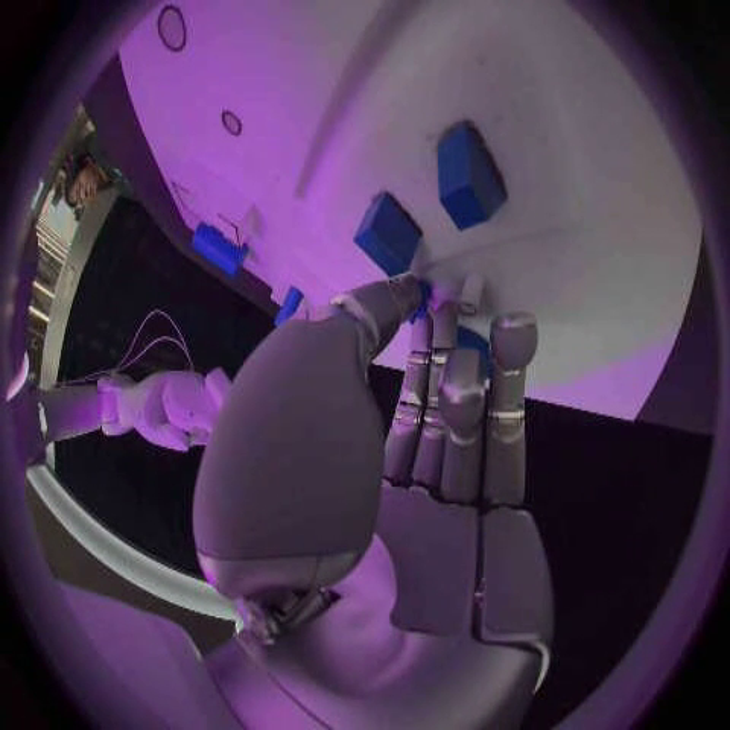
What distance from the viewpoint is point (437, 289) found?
0.111m

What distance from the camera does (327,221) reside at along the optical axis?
0.325 ft

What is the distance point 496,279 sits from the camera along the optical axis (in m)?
0.079

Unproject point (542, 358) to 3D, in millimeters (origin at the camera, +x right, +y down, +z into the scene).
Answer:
(115, -2, 105)

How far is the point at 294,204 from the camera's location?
99 millimetres

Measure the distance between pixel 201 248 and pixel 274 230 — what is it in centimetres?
11.4

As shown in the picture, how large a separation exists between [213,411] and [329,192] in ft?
0.959

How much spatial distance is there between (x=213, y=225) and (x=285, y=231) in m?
0.107

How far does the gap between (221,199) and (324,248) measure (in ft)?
0.277

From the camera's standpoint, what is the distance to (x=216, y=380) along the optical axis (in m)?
0.254

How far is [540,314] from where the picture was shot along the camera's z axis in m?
0.077

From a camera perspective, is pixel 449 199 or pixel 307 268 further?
pixel 307 268

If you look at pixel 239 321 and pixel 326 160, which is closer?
pixel 326 160

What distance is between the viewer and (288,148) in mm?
64

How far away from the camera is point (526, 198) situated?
0.133 feet

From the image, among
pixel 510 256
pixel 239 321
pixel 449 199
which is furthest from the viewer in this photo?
pixel 239 321

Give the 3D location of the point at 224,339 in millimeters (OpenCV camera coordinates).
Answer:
(-426, -55, 525)

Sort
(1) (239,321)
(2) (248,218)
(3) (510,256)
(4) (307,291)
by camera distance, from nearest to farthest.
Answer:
1. (3) (510,256)
2. (2) (248,218)
3. (4) (307,291)
4. (1) (239,321)

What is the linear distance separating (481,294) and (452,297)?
0.080ft

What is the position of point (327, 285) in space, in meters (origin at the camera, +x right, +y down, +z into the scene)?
(-0.034, -0.054, 0.172)

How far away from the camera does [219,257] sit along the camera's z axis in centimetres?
17.1

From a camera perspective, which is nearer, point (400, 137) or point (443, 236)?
point (400, 137)

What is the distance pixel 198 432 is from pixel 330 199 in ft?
1.105
